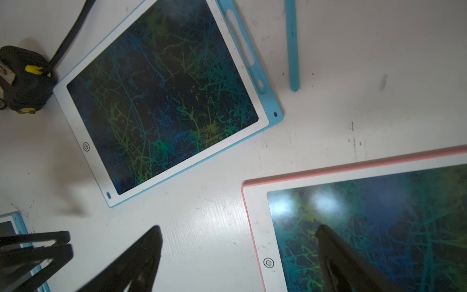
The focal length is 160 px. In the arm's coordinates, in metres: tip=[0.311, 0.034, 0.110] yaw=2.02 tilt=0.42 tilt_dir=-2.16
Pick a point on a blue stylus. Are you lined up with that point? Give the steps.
Blue stylus: at (291, 13)
Where the gripper would land: (253, 182)
Error right in the image ≈ 0.033 m
Error up in the image ≈ 0.162 m
Image right, in the arm's axes = (cos(yaw), sin(yaw)) = (cos(2.02), sin(2.02)) = (-0.434, 0.901)
Image up, in the arm's axes = (-sin(yaw), cos(yaw)) = (-0.901, -0.434)
Move = error right · image right + error up · image up = 0.033 · (-0.434, 0.901) + 0.162 · (-0.901, -0.434) = (-0.160, -0.041) m
Goal = tip + move = (0.311, 0.034) + (-0.160, -0.041) = (0.151, -0.007) m
Distance to move = √((-0.160)² + (-0.041)²) = 0.165 m
Lined up (within 0.02 m)? 0.165 ≥ 0.02, so no
